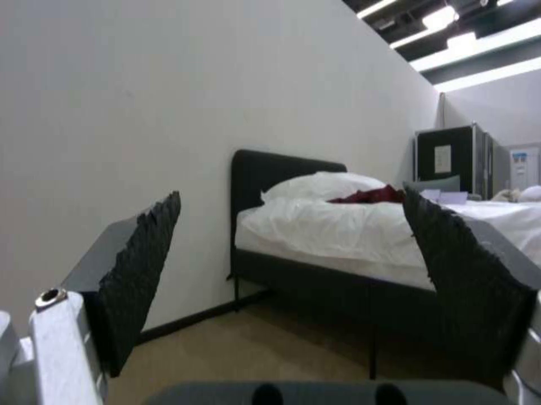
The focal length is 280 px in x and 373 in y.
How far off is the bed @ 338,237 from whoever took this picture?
~3.9 feet

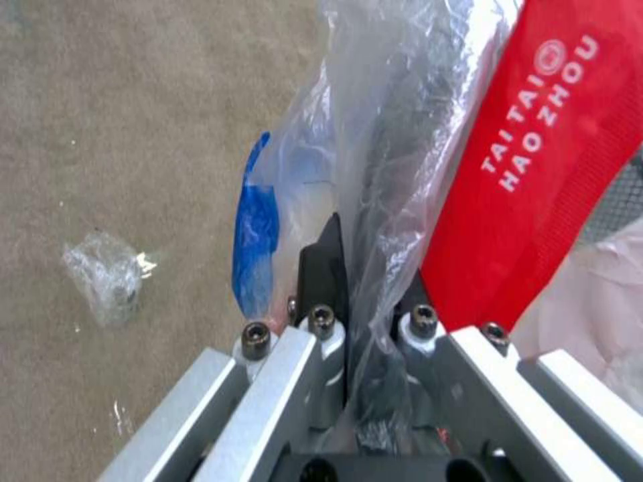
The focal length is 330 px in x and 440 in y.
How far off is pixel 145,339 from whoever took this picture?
~1.6 feet

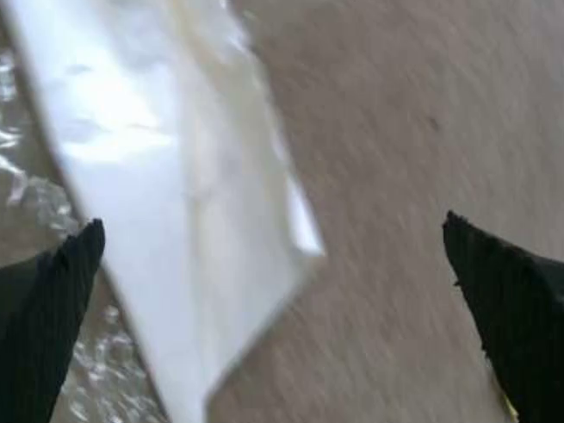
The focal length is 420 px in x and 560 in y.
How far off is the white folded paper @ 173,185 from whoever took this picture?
~0.7 feet

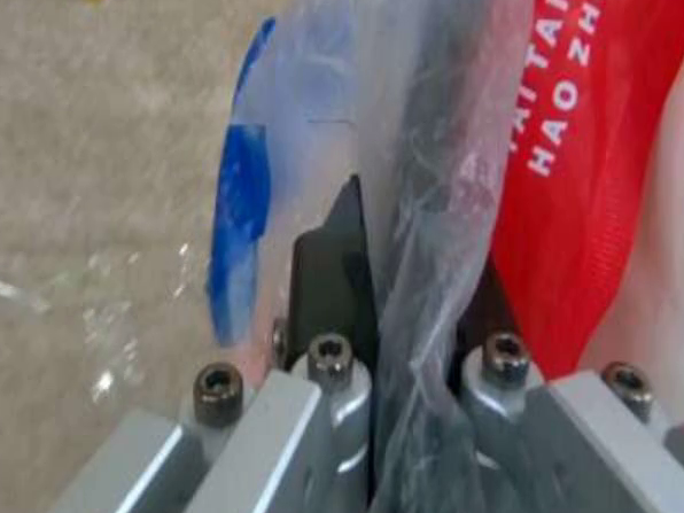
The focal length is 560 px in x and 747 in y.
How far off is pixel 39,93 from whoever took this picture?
~1.9 feet

